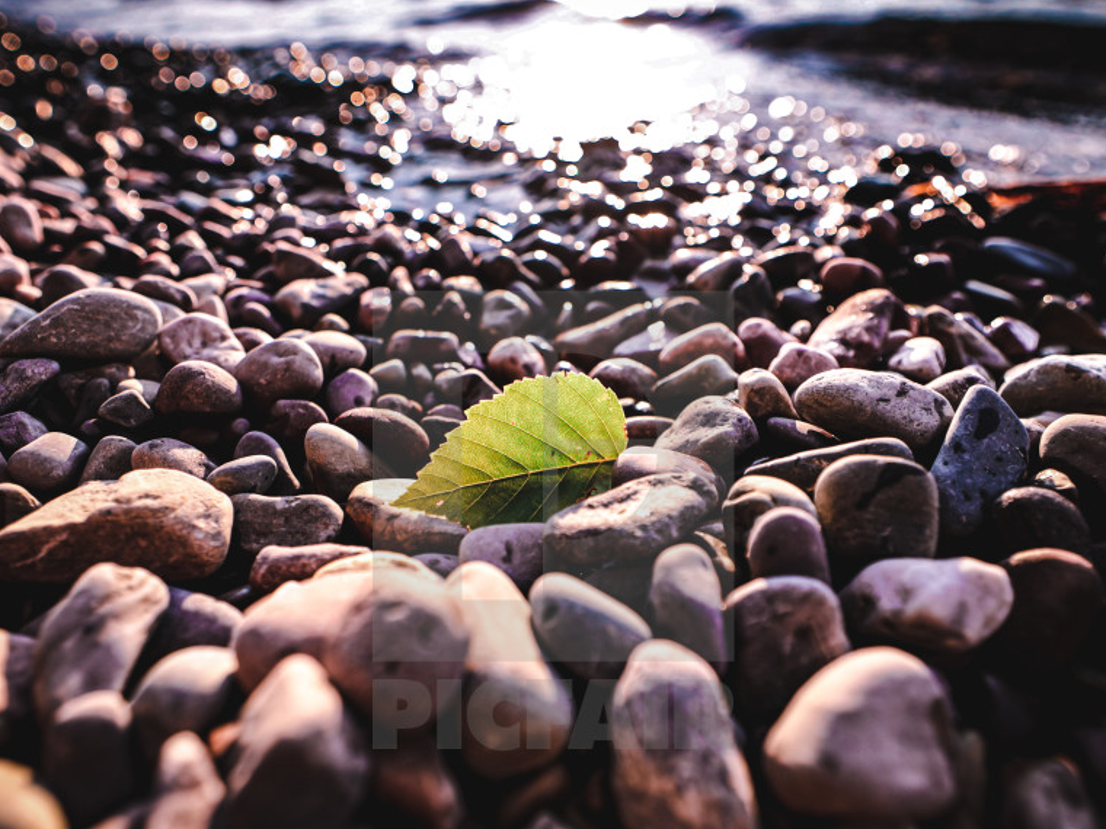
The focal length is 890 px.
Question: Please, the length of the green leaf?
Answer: 5.9 centimeters

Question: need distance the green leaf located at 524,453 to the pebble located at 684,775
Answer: 9.2 centimeters

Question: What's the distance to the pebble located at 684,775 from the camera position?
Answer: 14.9 centimeters

